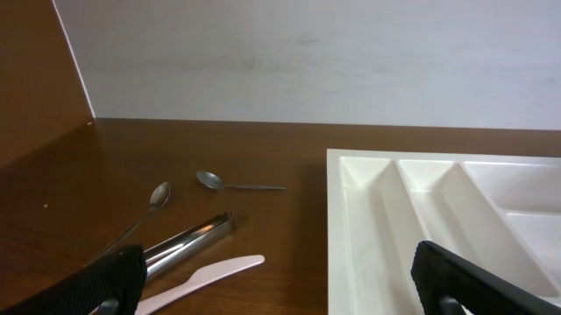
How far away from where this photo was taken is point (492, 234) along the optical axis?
0.293 metres

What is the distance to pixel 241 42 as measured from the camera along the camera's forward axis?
1.840 feet

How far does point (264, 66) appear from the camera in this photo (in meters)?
0.578

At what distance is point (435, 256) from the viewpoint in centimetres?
8.3

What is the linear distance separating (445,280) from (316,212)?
29.7 cm

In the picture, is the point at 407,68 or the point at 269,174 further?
the point at 407,68

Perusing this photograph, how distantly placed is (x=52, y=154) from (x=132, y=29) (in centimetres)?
29.3

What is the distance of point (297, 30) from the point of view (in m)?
0.537

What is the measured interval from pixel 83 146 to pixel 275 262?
487mm

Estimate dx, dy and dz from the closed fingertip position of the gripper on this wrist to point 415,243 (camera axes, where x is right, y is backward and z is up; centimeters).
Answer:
(13.9, -19.6, -5.4)

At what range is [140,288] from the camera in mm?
94

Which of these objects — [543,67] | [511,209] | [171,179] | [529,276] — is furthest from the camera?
[543,67]

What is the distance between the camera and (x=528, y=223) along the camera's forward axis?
13.37 inches

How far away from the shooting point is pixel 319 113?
2.001 feet

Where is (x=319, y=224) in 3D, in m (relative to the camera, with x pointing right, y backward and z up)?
(0.047, -0.353, -0.082)

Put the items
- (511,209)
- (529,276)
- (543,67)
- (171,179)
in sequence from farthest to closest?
(543,67)
(171,179)
(511,209)
(529,276)

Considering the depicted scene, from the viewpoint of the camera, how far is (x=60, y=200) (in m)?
0.412

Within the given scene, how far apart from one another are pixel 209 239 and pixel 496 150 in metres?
0.506

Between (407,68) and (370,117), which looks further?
(370,117)

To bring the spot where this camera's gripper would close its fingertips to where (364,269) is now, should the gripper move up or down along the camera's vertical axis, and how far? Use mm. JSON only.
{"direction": "down", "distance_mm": 86}

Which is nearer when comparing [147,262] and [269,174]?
[147,262]

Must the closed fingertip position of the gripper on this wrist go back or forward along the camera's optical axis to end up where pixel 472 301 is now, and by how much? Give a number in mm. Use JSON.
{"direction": "back", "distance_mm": 28}

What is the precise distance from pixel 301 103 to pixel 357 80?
0.122 meters

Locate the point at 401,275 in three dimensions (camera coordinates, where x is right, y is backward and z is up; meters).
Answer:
(0.125, -0.295, -0.122)

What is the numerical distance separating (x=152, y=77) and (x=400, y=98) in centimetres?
52.6

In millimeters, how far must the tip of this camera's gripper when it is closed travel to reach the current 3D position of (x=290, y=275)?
213

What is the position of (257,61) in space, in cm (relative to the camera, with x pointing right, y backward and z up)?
(-4.9, -57.4, 19.5)
